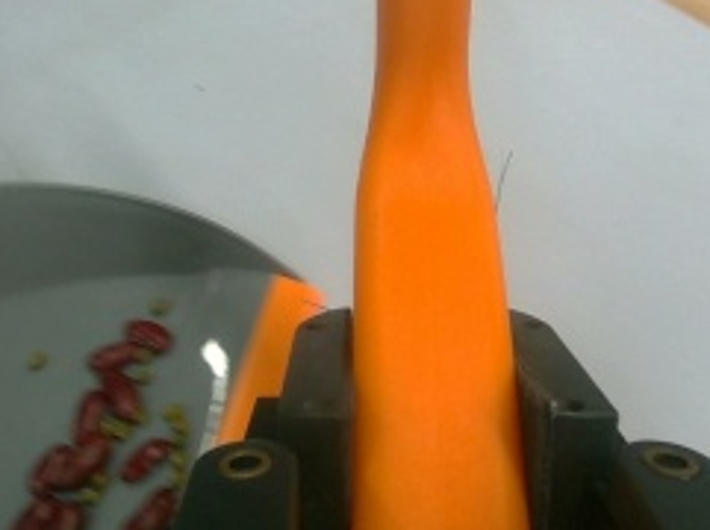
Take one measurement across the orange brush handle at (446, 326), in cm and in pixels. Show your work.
True size ≈ 2.1 cm
Endpoints: (357, 326), (508, 326)
Apparent size = 508 - 357 = 151 px
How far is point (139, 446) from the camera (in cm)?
18.4
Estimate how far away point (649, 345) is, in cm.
20.8
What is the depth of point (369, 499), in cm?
7.9
